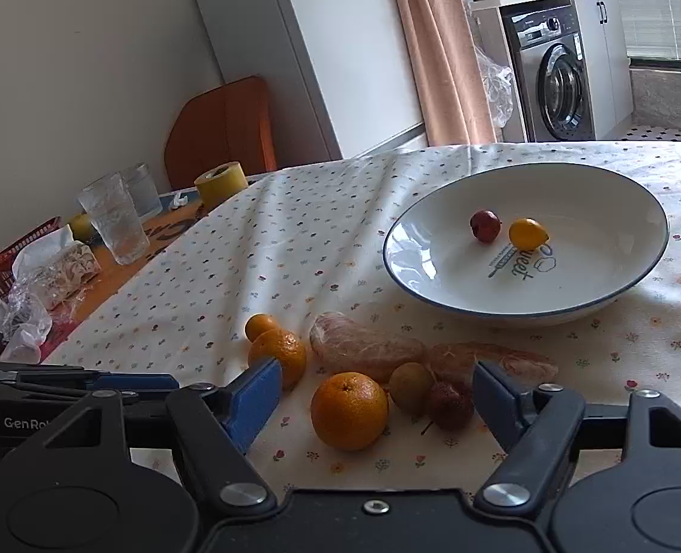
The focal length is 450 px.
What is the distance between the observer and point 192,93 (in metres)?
1.409

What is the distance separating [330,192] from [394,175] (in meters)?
0.095

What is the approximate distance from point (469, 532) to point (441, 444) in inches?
7.07

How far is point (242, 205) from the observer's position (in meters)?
0.628

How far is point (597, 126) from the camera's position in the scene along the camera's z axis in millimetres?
1939

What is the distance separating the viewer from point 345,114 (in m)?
1.146

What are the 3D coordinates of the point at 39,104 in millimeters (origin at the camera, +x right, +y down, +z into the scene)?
(-959, -520, 1100)

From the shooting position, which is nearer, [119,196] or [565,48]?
[119,196]

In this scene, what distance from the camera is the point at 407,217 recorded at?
0.363 m

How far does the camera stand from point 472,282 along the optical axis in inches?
12.39

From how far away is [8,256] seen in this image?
0.686 m

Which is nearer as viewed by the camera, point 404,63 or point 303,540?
point 303,540

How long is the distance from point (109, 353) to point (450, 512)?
435mm

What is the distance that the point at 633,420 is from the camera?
0.070 metres

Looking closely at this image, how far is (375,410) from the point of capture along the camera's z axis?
0.224 metres

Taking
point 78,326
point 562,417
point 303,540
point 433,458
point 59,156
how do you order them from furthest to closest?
point 59,156 > point 78,326 > point 433,458 > point 562,417 > point 303,540

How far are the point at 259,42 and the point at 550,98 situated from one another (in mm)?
1226

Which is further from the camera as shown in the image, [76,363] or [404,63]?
[404,63]

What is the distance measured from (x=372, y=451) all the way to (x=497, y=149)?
1.420 ft

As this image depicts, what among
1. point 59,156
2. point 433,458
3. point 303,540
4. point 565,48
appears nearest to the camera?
point 303,540

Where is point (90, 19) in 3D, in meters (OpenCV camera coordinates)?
(-0.835, -0.817, 1.117)

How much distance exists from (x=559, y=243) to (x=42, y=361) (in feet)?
1.857

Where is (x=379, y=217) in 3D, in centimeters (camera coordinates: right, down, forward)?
(4.0, -6.0, 45.3)
